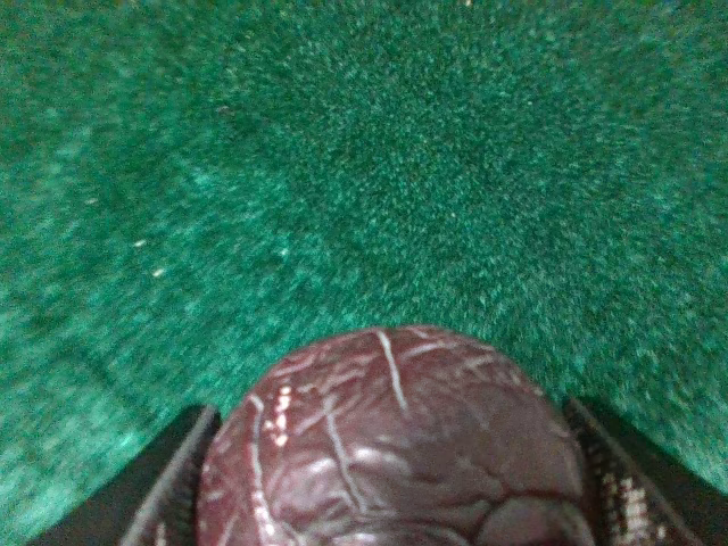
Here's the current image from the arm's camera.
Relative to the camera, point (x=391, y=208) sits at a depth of 0.21 m.
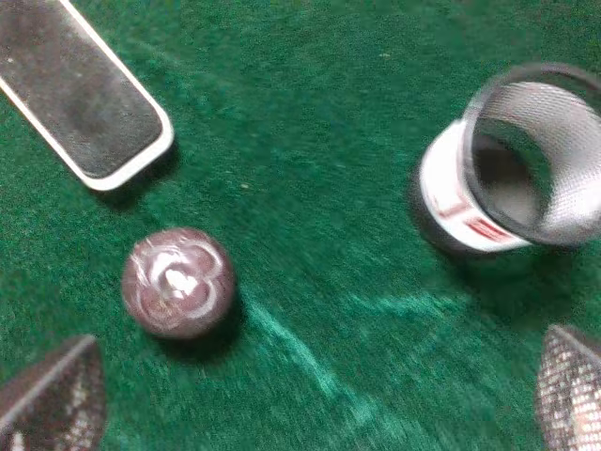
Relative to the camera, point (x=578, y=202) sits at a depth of 0.30 m.
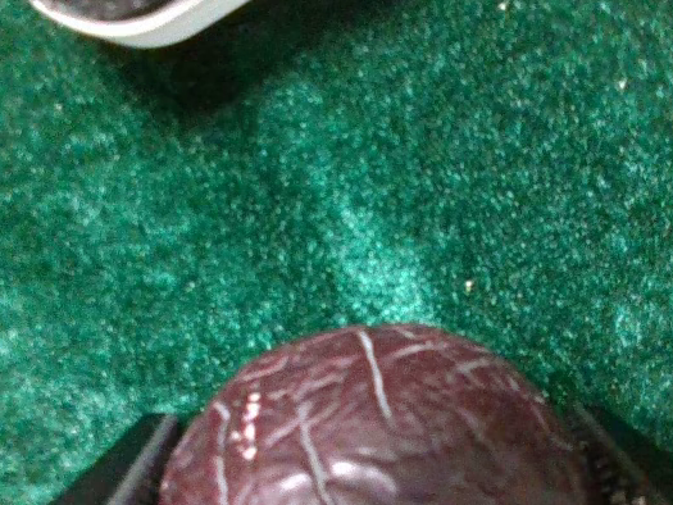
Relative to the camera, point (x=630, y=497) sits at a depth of 0.09 m.
